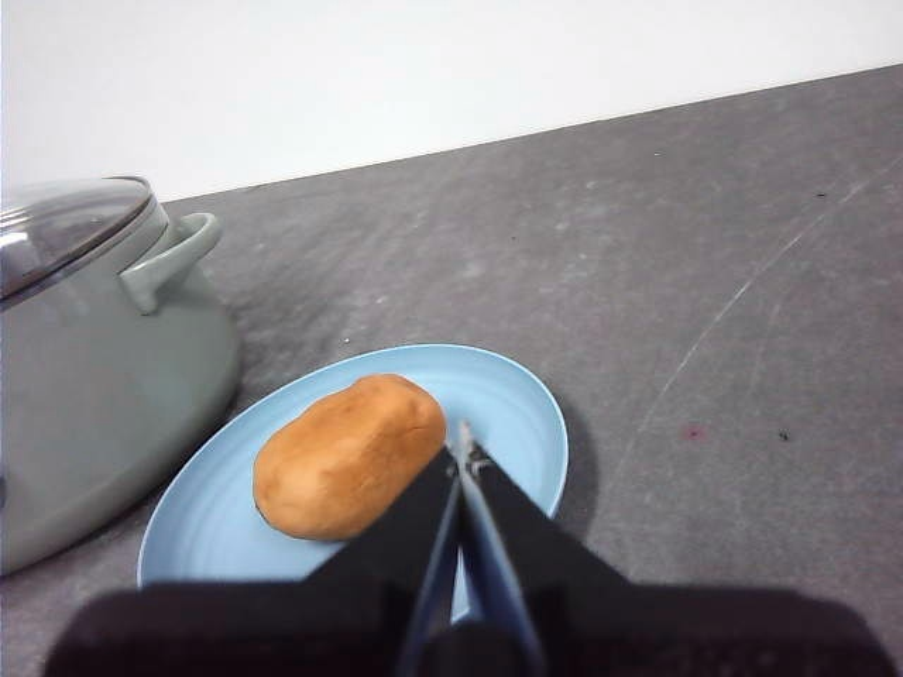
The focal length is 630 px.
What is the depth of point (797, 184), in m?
0.474
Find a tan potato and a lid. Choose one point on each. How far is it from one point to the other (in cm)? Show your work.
Tan potato: pixel (336, 466), depth ≈ 26.4 cm
Lid: pixel (35, 229), depth ≈ 44.3 cm
Difference in the image plane ≈ 27.5 cm
Depth difference = 44.3 - 26.4 = 17.9 cm
Total distance = √(difference in the image plane² + depth difference²) = √(27.5² + 17.9²) = 32.8 cm
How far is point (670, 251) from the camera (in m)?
0.440
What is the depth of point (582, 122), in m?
0.743
